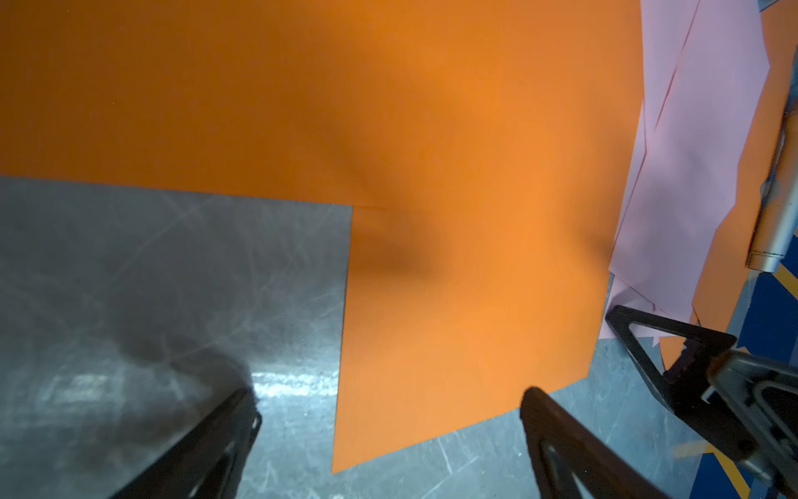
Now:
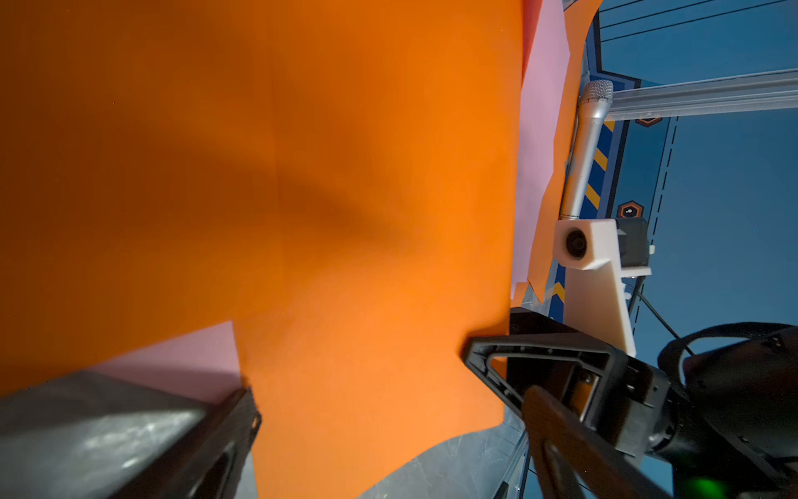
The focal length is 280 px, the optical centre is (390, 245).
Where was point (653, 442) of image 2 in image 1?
out of view
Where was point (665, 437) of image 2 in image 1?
out of view
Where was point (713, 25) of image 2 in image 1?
out of view
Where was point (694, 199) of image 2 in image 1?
out of view
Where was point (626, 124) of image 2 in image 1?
out of view
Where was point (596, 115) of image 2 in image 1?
out of view
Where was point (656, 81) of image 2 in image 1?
out of view
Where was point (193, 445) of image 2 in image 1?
on the gripper
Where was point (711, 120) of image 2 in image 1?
out of view
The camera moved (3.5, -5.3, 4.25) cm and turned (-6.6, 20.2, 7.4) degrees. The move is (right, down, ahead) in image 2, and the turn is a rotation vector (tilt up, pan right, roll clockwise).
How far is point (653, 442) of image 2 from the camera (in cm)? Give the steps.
Same point in image 1: out of view, so can't triangulate
Depth: about 17.7 cm
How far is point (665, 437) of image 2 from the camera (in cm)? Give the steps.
Same point in image 1: out of view, so can't triangulate
Depth: about 18.1 cm
